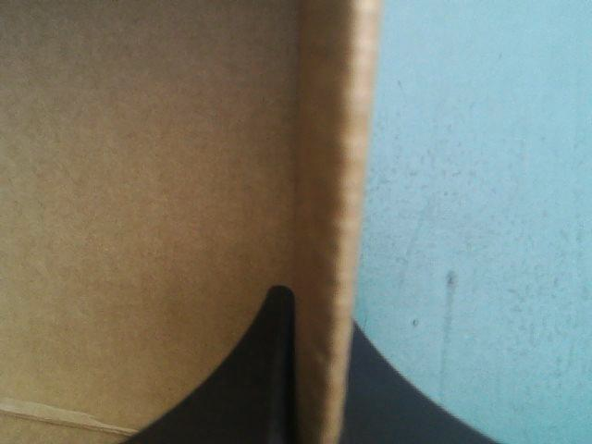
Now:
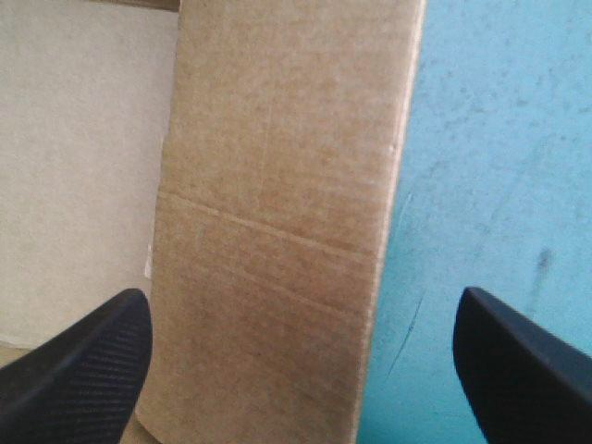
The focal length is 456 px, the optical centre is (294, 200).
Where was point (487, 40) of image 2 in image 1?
[383, 136]
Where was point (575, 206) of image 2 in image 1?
[464, 239]
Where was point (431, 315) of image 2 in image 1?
[376, 331]
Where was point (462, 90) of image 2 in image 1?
[372, 168]
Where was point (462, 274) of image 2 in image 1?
[394, 296]
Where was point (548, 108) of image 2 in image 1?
[431, 175]
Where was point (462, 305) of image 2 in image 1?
on the gripper
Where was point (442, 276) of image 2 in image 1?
[379, 300]
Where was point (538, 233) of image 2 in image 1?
[442, 260]
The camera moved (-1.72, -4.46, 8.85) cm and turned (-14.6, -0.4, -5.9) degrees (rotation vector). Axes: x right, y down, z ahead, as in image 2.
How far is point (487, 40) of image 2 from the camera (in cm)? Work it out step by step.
In image 1: (383, 136)
Lens distortion: small
Without the rotation = (383, 136) rotated by (14.6, 0.4, 5.9) degrees = (405, 21)
Shift in x = 405 - 487 = -82 px
Pixels from centre = 405 - 294 = 111 px
Depth = (focal length · move right - pixels from centre · move ahead) / shift = (456 · (-1.72) - 111 · 8.85) / (-82) = (-784.32 - 982.35) / (-82) = -1766.67 / (-82) = 21.5 cm
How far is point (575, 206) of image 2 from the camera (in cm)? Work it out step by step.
In image 1: (464, 239)
Lens distortion: small
Without the rotation = (464, 239) rotated by (14.6, 0.4, 5.9) degrees = (470, 140)
Shift in x = 470 - 575 = -105 px
Pixels from centre = 470 - 294 = 176 px
Depth = (focal length · move right - pixels from centre · move ahead) / shift = (456 · (-1.72) - 176 · 8.85) / (-105) = (-784.32 - 1557.6) / (-105) = -2341.92 / (-105) = 22.3 cm
